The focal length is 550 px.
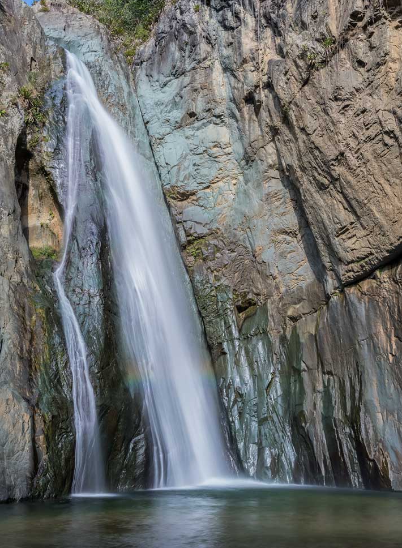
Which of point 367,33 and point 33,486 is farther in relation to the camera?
point 367,33

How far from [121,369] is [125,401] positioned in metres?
0.76

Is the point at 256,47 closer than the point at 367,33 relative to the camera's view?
No

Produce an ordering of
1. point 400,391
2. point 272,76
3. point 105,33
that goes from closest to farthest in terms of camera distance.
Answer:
point 400,391 → point 272,76 → point 105,33

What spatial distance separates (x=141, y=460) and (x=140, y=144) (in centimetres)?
988

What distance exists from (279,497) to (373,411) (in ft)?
8.89

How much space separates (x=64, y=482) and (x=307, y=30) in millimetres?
11645

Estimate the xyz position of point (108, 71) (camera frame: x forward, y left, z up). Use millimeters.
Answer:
(18507, 3148, 6945)

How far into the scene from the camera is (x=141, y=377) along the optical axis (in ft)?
43.4

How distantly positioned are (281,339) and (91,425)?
5.14 meters

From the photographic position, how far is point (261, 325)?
1445cm

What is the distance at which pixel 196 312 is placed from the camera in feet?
51.3

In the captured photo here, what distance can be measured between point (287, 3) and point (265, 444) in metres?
11.4

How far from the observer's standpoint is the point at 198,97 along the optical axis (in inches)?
666

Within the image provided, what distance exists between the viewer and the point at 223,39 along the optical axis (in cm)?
1653

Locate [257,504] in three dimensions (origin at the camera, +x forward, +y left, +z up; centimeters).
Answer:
(944, -94, -384)

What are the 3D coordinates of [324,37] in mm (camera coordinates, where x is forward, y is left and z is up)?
(12965, -2946, 5643)

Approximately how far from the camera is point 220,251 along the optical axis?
618 inches

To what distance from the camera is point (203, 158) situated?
649 inches

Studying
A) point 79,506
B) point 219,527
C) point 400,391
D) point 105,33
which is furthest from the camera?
point 105,33

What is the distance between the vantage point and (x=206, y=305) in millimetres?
15541

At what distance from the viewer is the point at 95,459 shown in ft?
37.6

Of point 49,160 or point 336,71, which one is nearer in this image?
point 336,71
